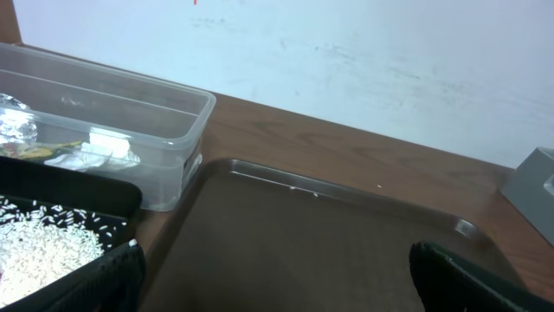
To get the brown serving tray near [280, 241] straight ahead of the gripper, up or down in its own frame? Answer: Down.
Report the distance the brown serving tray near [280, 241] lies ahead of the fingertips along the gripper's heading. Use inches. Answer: 6.6 inches.
